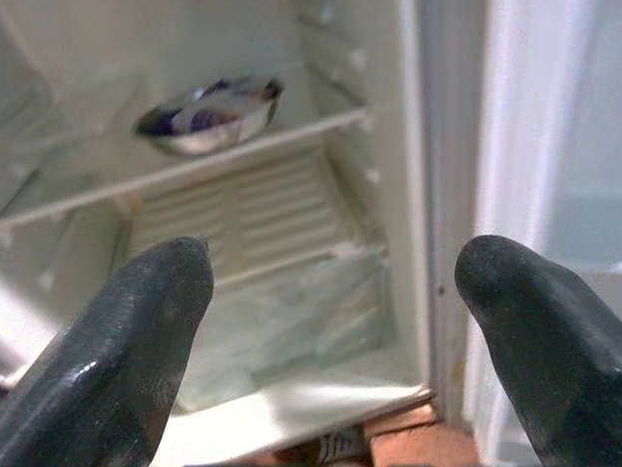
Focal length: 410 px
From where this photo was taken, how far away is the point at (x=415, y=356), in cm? 58.2 centimeters
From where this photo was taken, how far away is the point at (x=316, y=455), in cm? 80.9 centimeters
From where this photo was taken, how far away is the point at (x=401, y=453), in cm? 60.2 centimeters
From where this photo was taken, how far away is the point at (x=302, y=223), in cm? 56.3 centimeters
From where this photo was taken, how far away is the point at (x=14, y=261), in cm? 41.4 centimeters
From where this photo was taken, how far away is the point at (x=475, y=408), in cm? 45.8 centimeters
